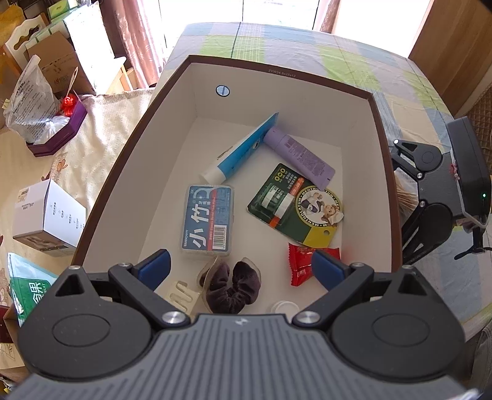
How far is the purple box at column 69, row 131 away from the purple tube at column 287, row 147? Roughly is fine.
0.81 m.

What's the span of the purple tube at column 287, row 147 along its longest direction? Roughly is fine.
0.11 m.

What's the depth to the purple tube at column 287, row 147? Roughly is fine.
0.30 m.

